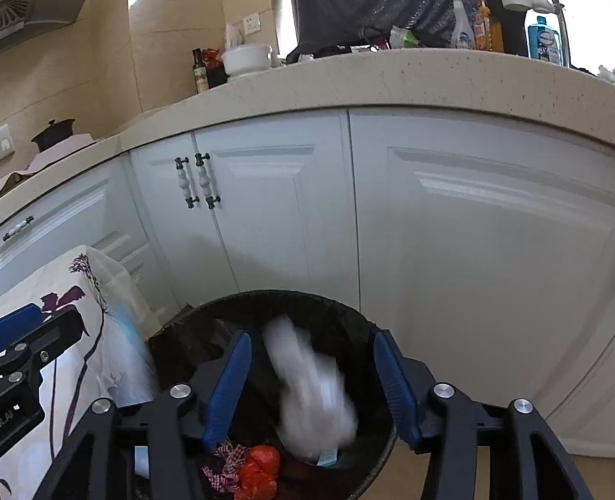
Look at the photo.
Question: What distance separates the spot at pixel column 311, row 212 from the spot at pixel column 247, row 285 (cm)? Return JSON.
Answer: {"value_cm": 31.0}

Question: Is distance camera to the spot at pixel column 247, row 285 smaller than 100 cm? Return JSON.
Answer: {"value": true}

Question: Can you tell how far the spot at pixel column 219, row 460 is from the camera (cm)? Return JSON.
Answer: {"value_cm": 26.3}

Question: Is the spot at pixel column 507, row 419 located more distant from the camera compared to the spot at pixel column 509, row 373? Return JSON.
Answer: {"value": false}

